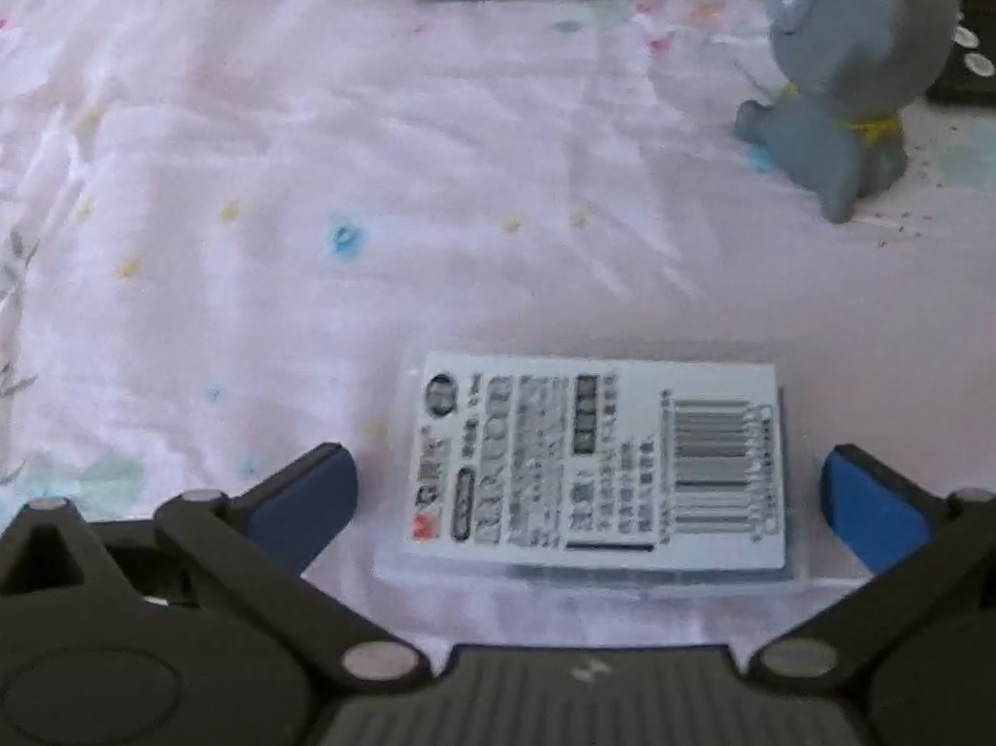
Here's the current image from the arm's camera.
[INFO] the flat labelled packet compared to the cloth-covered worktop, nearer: the flat labelled packet
